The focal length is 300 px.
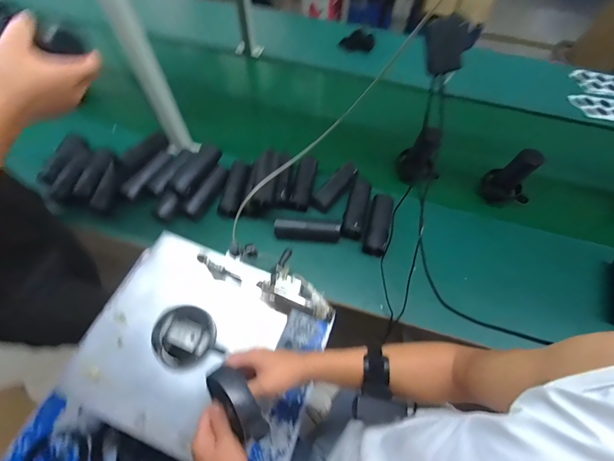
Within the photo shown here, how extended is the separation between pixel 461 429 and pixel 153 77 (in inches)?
33.99

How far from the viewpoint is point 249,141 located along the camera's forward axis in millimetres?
1596

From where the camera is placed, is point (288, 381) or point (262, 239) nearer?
point (288, 381)

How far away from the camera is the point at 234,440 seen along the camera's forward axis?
0.376m

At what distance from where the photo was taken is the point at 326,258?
2.438 feet

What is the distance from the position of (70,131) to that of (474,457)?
3.879 ft

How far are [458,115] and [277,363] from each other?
112.3 cm

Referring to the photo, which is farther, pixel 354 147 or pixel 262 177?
pixel 354 147

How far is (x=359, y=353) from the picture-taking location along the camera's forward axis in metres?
0.427

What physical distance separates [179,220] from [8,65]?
0.422 meters

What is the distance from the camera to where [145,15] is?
1.639m

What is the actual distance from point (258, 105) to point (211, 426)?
1376 millimetres

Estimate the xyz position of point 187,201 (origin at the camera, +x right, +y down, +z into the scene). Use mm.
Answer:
(-305, -75, 755)

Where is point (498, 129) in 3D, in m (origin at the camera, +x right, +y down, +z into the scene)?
(0.728, -0.384, 1.125)

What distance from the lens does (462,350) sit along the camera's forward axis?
0.393m

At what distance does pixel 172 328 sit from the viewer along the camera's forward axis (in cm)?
54.4

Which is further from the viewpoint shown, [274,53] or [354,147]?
[274,53]

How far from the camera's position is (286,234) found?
2.424 feet

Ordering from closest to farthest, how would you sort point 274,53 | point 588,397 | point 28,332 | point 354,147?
point 588,397, point 28,332, point 354,147, point 274,53

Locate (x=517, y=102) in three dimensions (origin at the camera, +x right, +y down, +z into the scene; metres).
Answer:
(1.093, -0.661, 1.531)

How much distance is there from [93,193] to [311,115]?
91.4cm

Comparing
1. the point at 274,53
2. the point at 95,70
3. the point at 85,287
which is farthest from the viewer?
the point at 274,53

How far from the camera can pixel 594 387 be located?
0.192 metres
